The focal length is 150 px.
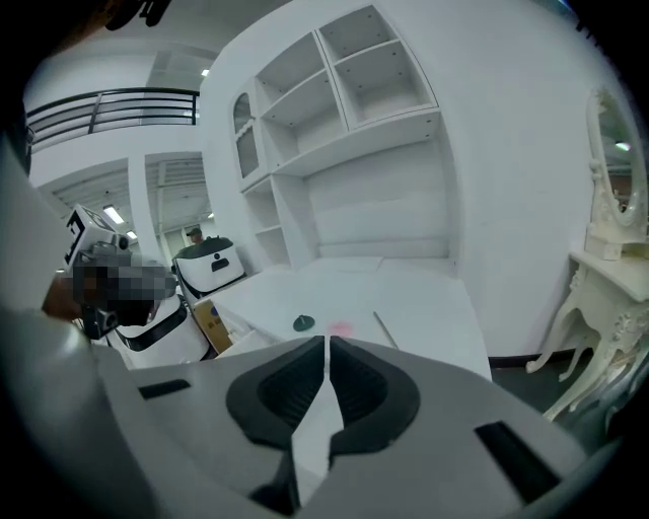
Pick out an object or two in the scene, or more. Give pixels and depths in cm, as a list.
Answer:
- pale pink disc (339,326): 34.0 cm
- dark green round disc (302,322): 35.8 cm
- thin light stick (384,328): 30.2 cm

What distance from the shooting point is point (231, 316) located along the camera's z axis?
52.9 centimetres

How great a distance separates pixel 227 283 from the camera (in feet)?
4.00

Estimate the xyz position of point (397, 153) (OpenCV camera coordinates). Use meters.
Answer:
(0.307, -0.465, 0.548)

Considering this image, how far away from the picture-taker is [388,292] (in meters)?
0.44

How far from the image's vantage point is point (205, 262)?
3.469 feet

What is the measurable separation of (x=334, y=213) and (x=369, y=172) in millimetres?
282

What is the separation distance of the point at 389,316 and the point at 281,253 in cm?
84.7

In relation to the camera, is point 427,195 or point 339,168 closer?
point 427,195

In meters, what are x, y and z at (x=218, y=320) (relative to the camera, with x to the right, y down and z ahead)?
(-0.742, 0.417, 0.887)

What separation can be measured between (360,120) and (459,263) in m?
0.64

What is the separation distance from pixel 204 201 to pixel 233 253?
366.9 cm

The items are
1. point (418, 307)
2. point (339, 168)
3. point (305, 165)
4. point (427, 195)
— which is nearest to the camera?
point (418, 307)

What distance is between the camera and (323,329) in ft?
1.11

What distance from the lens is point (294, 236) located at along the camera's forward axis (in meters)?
0.78

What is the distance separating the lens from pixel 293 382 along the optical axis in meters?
0.07

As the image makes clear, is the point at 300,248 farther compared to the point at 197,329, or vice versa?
the point at 197,329

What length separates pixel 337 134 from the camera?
63.9cm
